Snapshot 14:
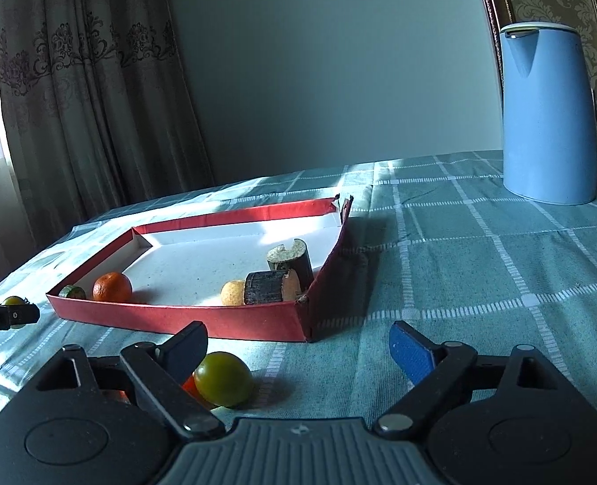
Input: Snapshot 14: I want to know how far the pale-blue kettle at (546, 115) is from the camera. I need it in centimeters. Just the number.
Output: 29.2
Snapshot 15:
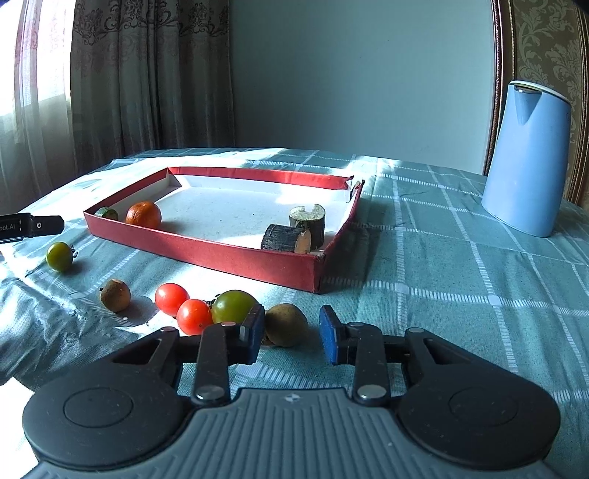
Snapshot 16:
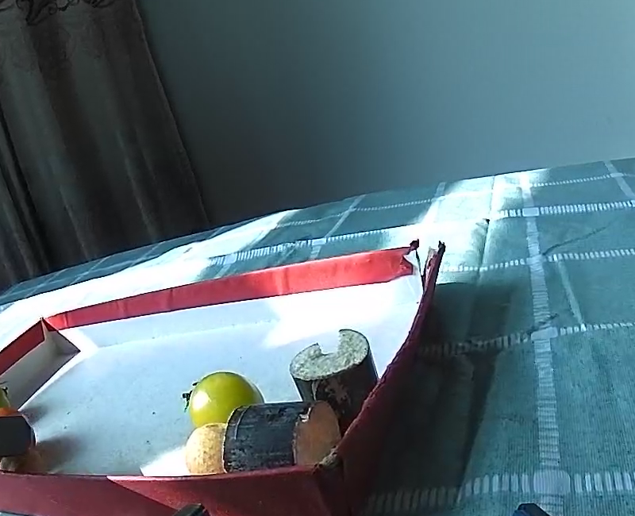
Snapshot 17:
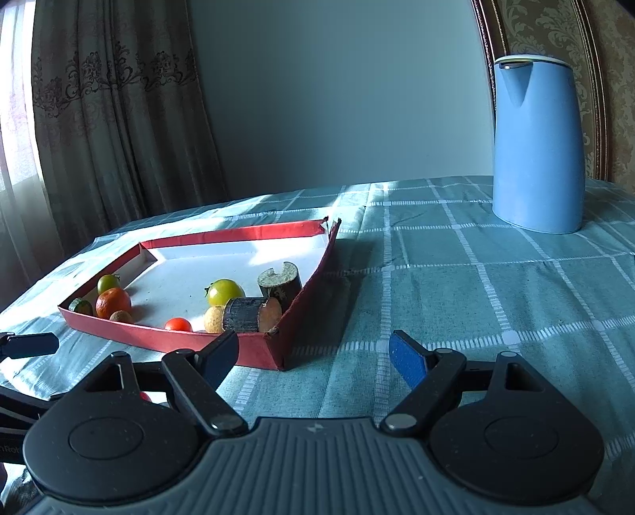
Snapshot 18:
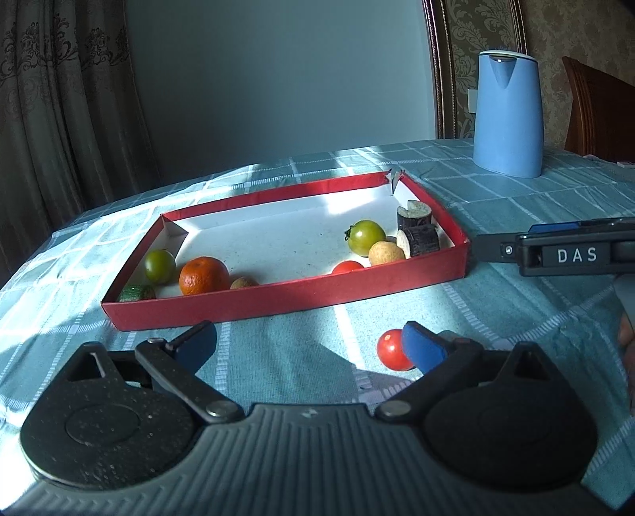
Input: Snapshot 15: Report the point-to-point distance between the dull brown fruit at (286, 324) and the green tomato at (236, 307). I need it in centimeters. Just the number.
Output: 3.2
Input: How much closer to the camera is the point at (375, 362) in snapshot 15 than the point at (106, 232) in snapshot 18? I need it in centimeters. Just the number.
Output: 36.7
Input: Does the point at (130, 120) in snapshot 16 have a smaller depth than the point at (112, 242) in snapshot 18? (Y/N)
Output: N.
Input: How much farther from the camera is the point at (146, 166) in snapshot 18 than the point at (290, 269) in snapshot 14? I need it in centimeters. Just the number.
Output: 93.8
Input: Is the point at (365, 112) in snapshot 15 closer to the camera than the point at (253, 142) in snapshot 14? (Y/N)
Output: Y.
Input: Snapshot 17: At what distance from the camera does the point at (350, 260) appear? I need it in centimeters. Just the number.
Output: 31.4
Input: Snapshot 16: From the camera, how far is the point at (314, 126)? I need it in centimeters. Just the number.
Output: 126.9
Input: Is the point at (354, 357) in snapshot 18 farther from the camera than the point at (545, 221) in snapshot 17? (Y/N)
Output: N.
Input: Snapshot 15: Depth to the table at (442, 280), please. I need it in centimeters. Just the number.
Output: 22.3
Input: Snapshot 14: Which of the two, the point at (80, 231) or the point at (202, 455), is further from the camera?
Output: point at (80, 231)
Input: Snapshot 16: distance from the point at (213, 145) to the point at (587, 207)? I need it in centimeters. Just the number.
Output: 110.9
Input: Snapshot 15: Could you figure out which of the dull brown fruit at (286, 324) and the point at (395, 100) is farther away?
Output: point at (395, 100)
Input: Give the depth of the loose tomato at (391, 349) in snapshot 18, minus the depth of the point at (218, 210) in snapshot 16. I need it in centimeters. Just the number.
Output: -133.4
